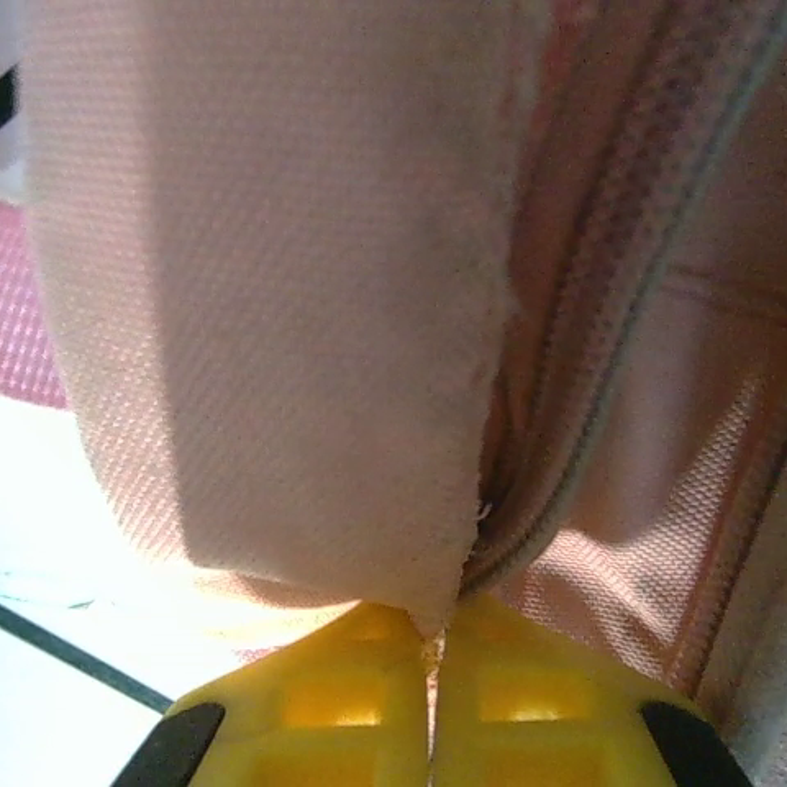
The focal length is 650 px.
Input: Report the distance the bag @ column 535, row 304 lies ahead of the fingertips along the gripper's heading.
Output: Approx. 0.01 m.
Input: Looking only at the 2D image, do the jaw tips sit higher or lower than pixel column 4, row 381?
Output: Lower.
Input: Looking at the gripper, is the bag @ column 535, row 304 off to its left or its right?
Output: Right.
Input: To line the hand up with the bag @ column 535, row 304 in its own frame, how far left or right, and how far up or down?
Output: 0.01 m right, then 0.05 m up.
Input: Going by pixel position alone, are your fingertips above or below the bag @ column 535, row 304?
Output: Below.
